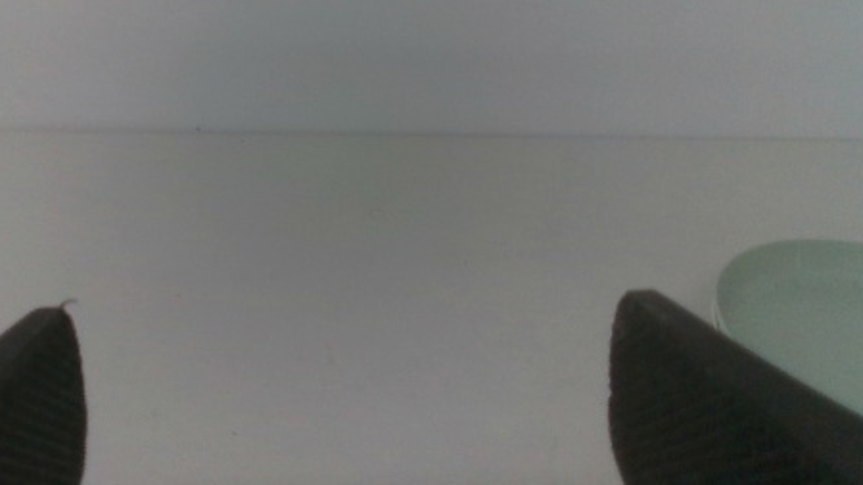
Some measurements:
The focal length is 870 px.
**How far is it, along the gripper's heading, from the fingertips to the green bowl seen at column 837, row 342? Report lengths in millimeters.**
260 mm

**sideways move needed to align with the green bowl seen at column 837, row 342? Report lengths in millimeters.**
Right 253 mm

